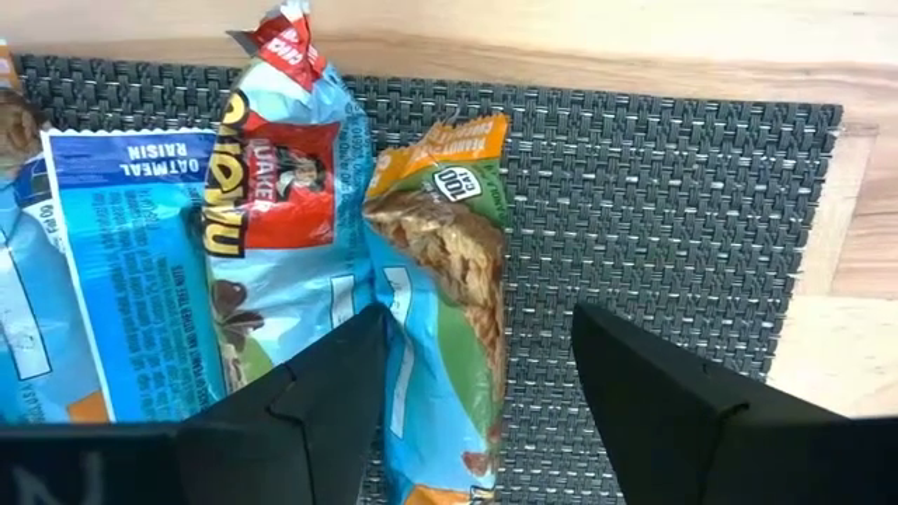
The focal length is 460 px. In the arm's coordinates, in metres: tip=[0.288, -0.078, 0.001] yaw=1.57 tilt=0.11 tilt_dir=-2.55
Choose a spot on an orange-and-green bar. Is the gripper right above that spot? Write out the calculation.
Orange-and-green bar: pixel (442, 267)
Going straight down, the gripper lands at: (490, 325)
Gap right in the picture ~ -0.010 m
Gap up in the picture ~ 0.018 m
Picture right, in the arm's axes = (cos(yaw), sin(yaw)) = (cos(1.57), sin(1.57)) = (0.001, 1.000)
Picture up, in the arm's axes = (-sin(yaw), cos(yaw)) = (-1.000, 0.001)
Move = gap right * picture right + gap up * picture up = -0.010 * (0.001, 1.000) + 0.018 * (-1.000, 0.001) = (-0.018, -0.010) m
Goal = tip + move = (0.288, -0.078) + (-0.018, -0.010) = (0.270, -0.088) m
Distance to move = sqrt((-0.018)**2 + (-0.010)**2) = 0.021 m
Lined up (within 0.02 m)? 0.021 >= 0.02, so no
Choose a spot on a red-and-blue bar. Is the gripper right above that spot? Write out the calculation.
Red-and-blue bar: pixel (281, 197)
Going straight down, the gripper lands at: (490, 325)
Gap right in the picture ~ -0.044 m
Gap up in the picture ~ 0.032 m
Picture right, in the arm's axes = (cos(yaw), sin(yaw)) = (cos(1.57), sin(1.57)) = (0.001, 1.000)
Picture up, in the arm's axes = (-sin(yaw), cos(yaw)) = (-1.000, 0.001)
Move = gap right * picture right + gap up * picture up = -0.044 * (0.001, 1.000) + 0.032 * (-1.000, 0.001) = (-0.032, -0.044) m
Goal = tip + move = (0.288, -0.078) + (-0.032, -0.044) = (0.256, -0.122) m
Distance to move = sqrt((-0.032)**2 + (-0.044)**2) = 0.054 m
Lined up (within 0.02 m)? 0.054 >= 0.02, so no
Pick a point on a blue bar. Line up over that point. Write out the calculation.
Blue bar: pixel (126, 267)
Going straight down, the gripper lands at: (490, 325)
Gap right in the picture ~ -0.076 m
Gap up in the picture ~ 0.018 m
Picture right, in the arm's axes = (cos(yaw), sin(yaw)) = (cos(1.57), sin(1.57)) = (0.001, 1.000)
Picture up, in the arm's axes = (-sin(yaw), cos(yaw)) = (-1.000, 0.001)
Move = gap right * picture right + gap up * picture up = -0.076 * (0.001, 1.000) + 0.018 * (-1.000, 0.001) = (-0.018, -0.076) m
Goal = tip + move = (0.288, -0.078) + (-0.018, -0.076) = (0.270, -0.154) m
Distance to move = sqrt((-0.018)**2 + (-0.076)**2) = 0.078 m
Lined up already (within 0.02 m)? 0.078 >= 0.02, so no
